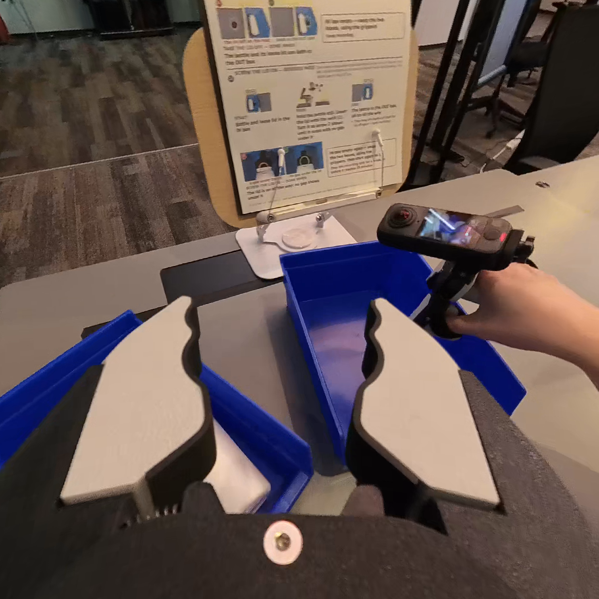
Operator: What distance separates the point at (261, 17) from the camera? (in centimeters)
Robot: 40.4 cm.
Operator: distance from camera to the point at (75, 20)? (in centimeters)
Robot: 506.5 cm.
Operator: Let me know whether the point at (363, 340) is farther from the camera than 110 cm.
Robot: No.
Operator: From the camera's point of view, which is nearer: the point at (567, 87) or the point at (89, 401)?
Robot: The point at (89, 401).
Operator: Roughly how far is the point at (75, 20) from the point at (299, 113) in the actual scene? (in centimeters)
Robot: 701.4 cm.
